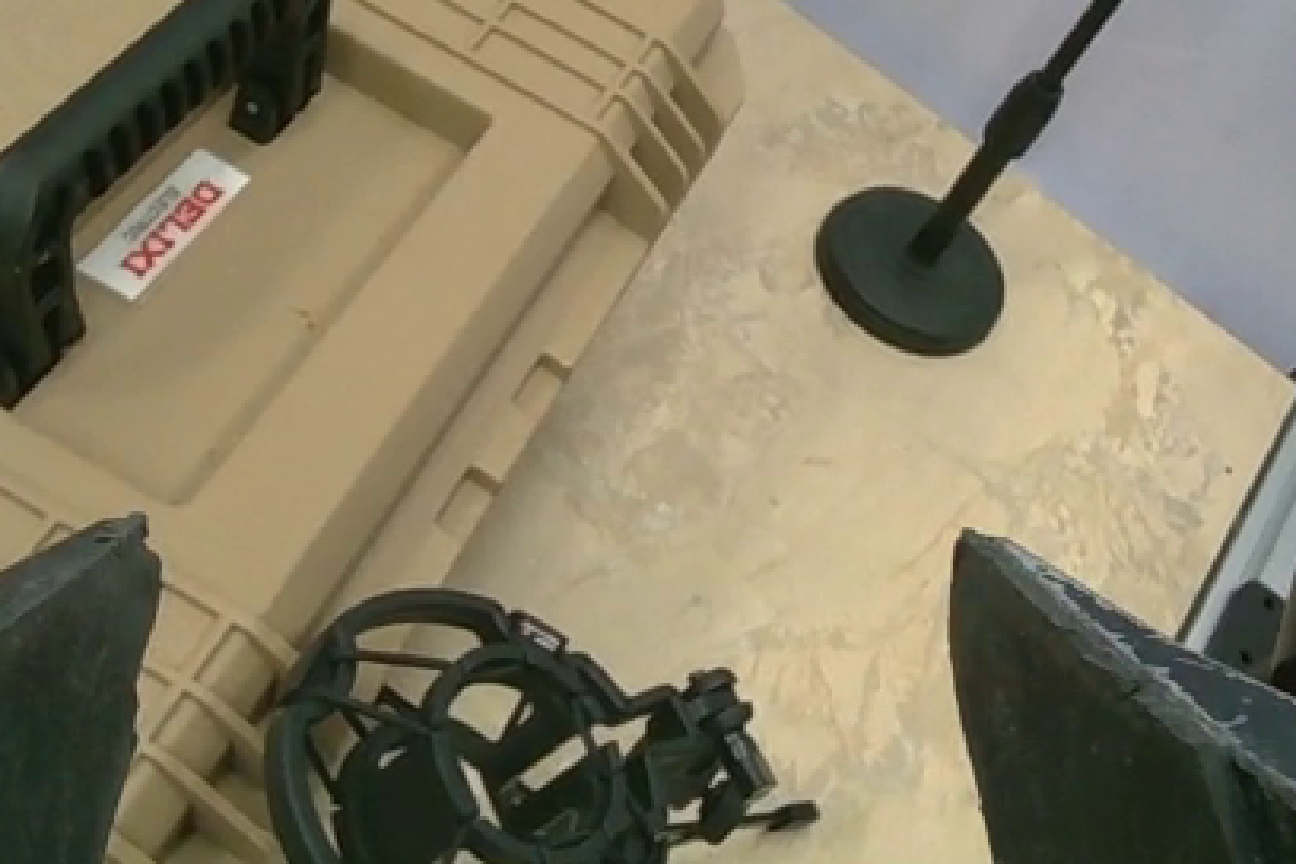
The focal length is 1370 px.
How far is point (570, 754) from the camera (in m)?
0.38
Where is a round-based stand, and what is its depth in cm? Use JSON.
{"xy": [919, 306], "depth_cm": 74.4}
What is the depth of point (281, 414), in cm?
35.4
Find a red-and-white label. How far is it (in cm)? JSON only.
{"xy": [198, 189], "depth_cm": 41.0}
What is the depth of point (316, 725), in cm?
32.1
